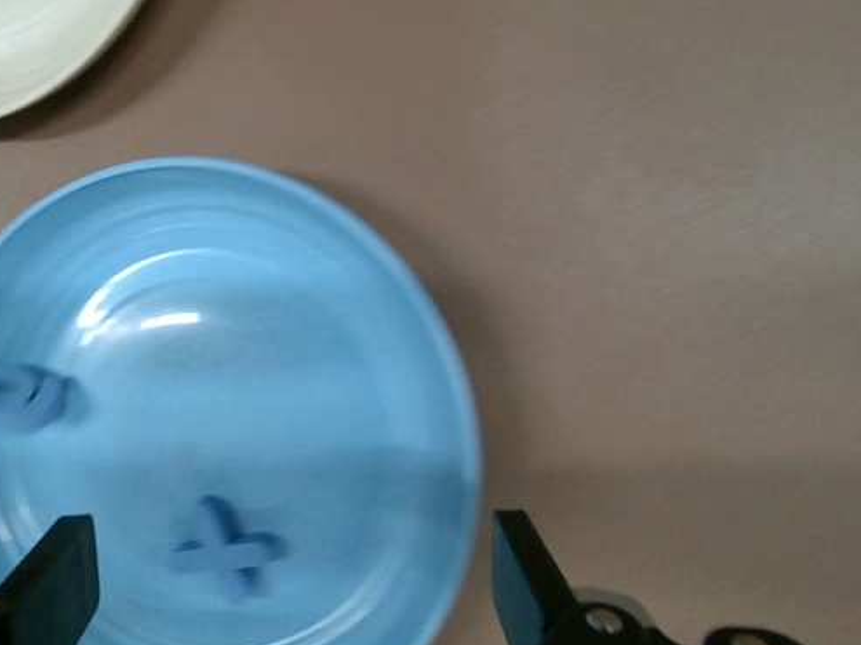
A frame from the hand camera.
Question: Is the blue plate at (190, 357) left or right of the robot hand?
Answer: left

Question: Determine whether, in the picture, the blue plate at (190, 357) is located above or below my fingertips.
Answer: above

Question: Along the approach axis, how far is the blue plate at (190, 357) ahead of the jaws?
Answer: 86 millimetres

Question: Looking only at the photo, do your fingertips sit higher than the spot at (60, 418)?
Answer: no

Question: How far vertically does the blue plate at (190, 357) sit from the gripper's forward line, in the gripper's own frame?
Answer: 21 millimetres up

